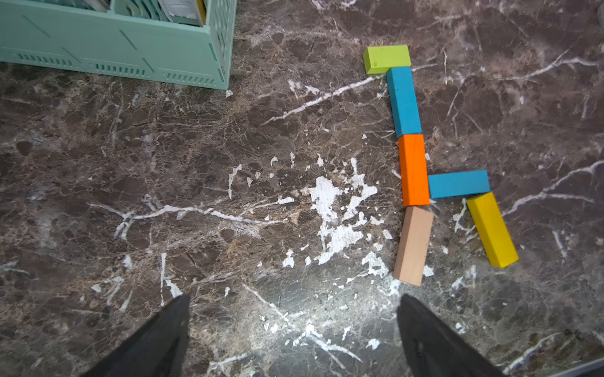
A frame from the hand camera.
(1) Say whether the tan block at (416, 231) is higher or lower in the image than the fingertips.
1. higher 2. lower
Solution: 1. higher
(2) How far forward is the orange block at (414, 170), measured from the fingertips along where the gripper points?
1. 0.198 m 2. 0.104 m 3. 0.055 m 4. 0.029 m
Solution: 1. 0.198 m
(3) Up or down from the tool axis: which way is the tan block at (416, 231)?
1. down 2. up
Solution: 1. down
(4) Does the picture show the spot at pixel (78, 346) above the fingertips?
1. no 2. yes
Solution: 1. no
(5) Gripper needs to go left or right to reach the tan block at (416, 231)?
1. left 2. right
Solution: 2. right
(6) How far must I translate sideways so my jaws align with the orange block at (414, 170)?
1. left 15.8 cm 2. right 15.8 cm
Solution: 2. right 15.8 cm
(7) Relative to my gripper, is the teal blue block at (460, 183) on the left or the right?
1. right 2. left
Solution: 1. right
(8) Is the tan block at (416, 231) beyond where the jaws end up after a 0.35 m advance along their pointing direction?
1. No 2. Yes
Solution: 1. No
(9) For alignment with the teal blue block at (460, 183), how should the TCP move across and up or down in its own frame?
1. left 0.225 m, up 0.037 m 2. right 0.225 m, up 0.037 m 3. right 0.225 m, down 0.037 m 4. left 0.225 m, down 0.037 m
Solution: 3. right 0.225 m, down 0.037 m
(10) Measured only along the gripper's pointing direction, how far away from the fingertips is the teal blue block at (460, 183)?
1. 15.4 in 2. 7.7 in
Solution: 2. 7.7 in
